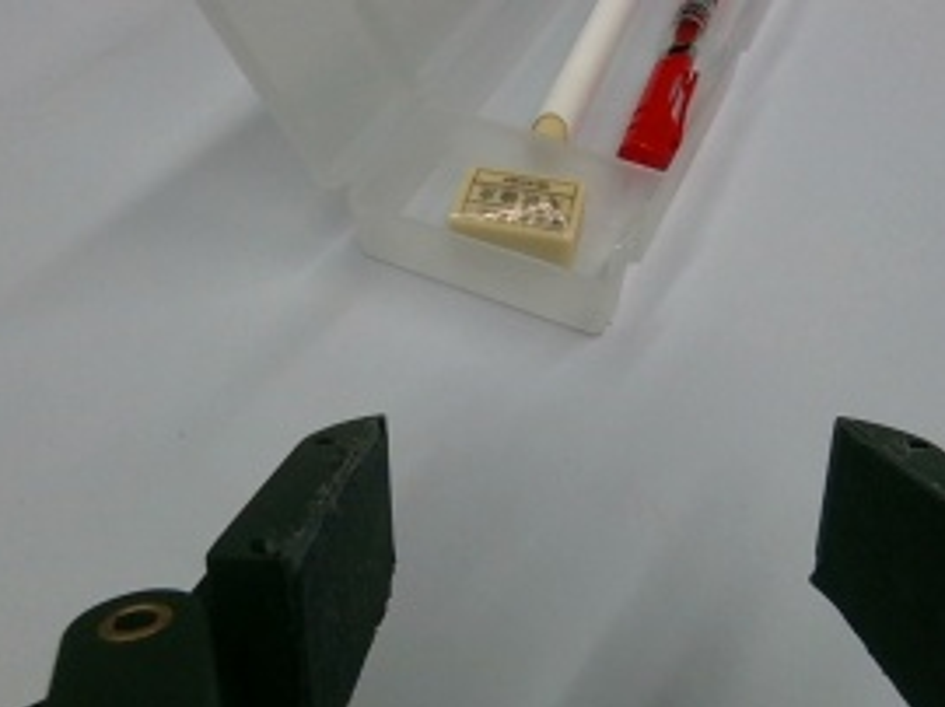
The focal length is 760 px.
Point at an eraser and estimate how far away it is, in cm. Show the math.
Location: (516, 211)
Opposite edges: (458, 201), (579, 223)
Apparent size = sqrt((579 - 458)**2 + (223 - 201)**2) = 123 px
True size ~ 3.2 cm
Depth = focal length * true size / apparent size = 760 * 3.2 / 123 = 19.8 cm
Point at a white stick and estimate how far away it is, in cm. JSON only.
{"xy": [586, 75], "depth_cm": 22.9}
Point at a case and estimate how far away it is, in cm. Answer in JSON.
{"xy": [502, 281], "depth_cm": 18.8}
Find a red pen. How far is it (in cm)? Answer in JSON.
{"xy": [666, 110], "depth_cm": 22.1}
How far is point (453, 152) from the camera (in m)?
0.227
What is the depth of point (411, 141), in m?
0.226
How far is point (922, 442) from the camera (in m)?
0.090
